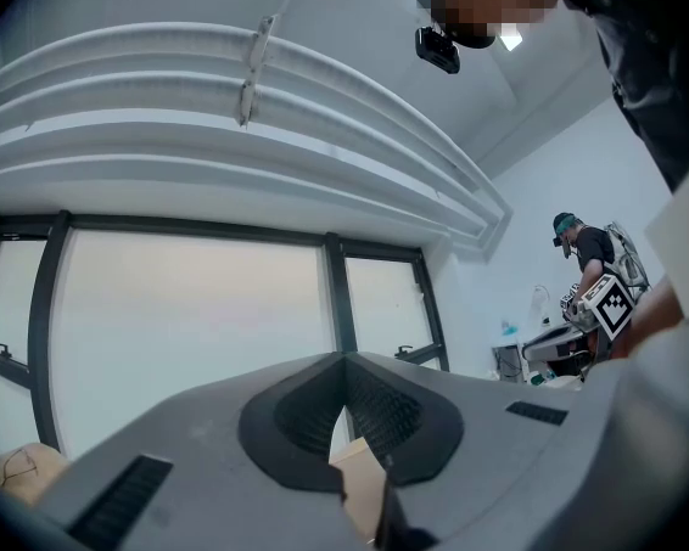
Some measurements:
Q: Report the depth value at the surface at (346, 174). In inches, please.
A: Roughly 38 inches from the viewpoint.
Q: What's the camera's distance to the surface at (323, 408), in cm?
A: Roughly 9 centimetres from the viewpoint.
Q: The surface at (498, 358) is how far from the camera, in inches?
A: Depth: 50 inches.
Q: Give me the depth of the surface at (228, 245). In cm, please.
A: About 86 centimetres.
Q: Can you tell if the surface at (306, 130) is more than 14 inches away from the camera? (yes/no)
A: Yes.
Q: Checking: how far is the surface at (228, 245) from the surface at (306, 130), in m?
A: Roughly 0.68 metres in a straight line.
